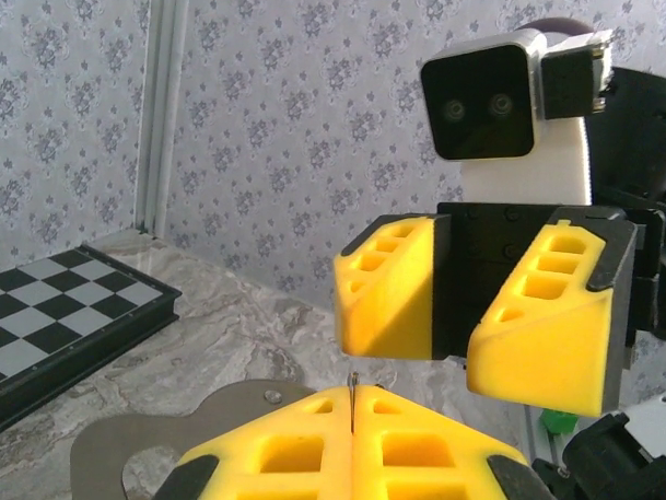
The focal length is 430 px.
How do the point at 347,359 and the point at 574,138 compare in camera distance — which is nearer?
the point at 574,138

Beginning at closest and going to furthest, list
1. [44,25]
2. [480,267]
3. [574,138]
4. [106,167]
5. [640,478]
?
[574,138] < [480,267] < [640,478] < [44,25] < [106,167]

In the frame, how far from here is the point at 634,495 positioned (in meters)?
0.345

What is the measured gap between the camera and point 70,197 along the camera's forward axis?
68.3 centimetres

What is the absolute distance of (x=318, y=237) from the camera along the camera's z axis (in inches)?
30.34

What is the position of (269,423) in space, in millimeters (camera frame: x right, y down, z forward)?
(-11, 30, 73)

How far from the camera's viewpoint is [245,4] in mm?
681

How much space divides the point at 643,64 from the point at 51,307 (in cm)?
79.2

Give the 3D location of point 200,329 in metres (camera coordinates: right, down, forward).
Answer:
(-0.182, 0.110, 0.593)

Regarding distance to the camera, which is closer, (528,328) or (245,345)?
(528,328)

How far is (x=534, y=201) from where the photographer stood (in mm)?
166

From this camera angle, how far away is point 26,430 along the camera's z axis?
403 millimetres

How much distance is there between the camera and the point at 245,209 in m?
0.801

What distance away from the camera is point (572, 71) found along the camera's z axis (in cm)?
13.9

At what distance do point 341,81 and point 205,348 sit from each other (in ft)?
1.464

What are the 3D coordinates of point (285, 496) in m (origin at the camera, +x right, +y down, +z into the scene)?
(-0.006, 0.034, 0.058)

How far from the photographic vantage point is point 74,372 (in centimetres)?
45.9

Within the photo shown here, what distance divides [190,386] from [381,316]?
0.426 m

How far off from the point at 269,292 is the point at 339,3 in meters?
0.461

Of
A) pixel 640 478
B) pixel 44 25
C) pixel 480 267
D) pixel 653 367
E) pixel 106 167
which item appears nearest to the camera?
pixel 480 267

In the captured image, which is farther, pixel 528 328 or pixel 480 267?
pixel 480 267

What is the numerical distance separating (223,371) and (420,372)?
0.284 m

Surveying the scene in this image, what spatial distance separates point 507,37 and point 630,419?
38.7 centimetres
